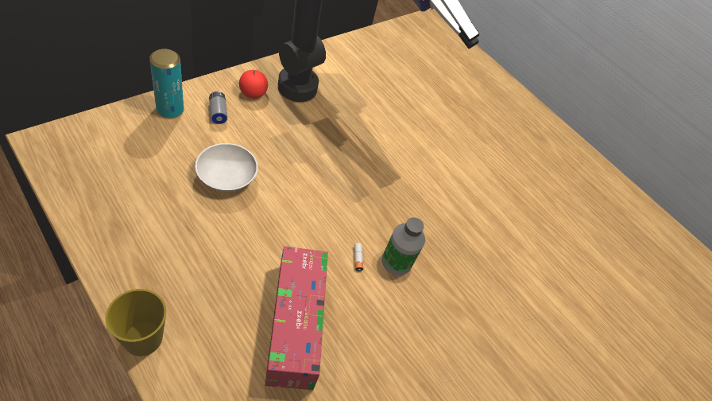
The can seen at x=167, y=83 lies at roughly 1006 millimetres from the camera.
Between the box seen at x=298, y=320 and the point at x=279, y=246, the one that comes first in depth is the box seen at x=298, y=320.
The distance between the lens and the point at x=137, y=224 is 927 millimetres.
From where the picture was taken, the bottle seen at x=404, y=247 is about 901 millimetres away.
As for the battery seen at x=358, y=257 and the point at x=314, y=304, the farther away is the battery seen at x=358, y=257.
